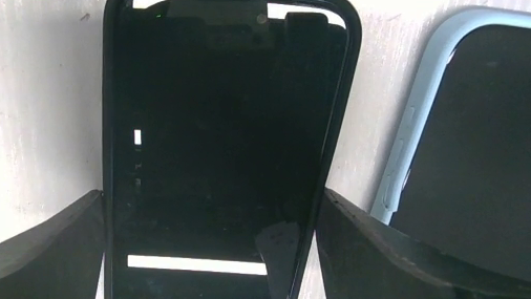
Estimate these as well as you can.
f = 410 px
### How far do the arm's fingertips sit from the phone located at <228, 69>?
2.0 in

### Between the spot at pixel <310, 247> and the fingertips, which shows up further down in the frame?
the spot at pixel <310, 247>

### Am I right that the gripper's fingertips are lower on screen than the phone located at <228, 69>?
yes

